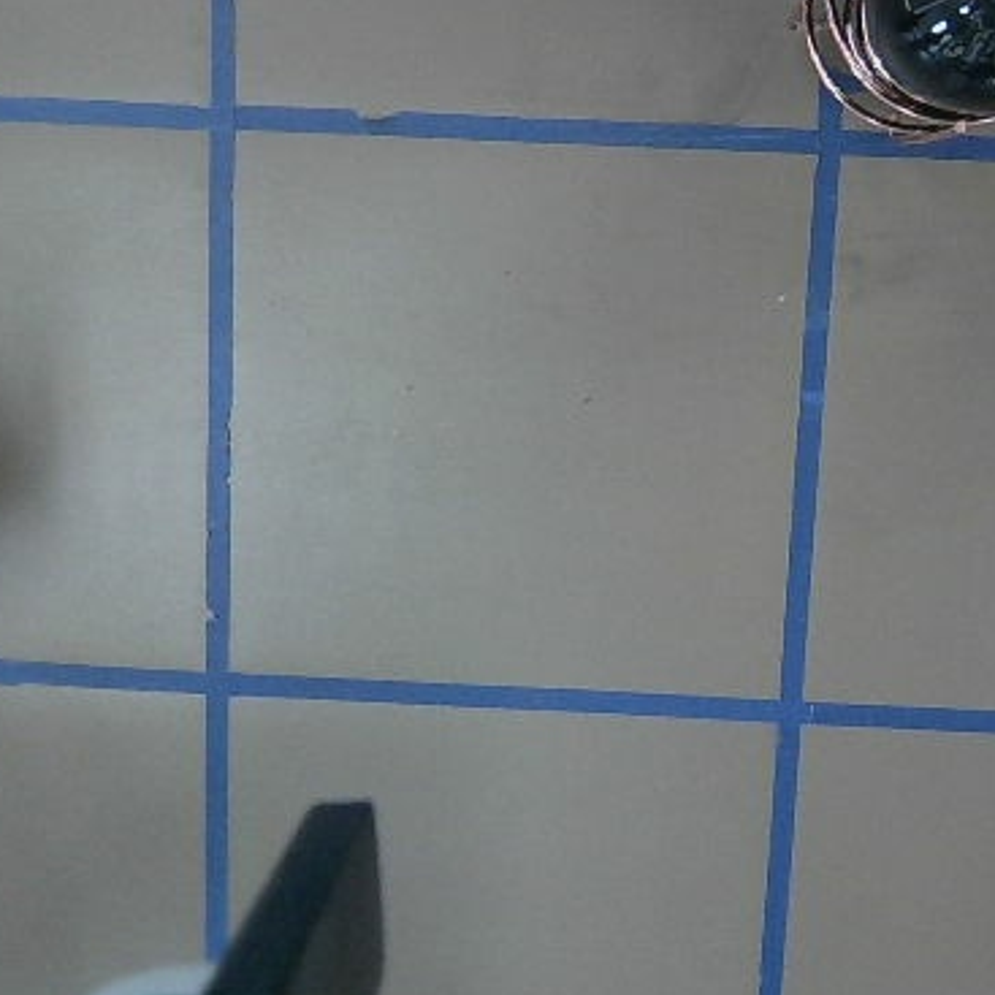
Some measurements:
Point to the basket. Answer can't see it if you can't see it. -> (x=830, y=4)
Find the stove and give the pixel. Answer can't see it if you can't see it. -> can't see it
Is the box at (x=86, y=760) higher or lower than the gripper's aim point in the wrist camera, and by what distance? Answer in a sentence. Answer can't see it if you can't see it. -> can't see it
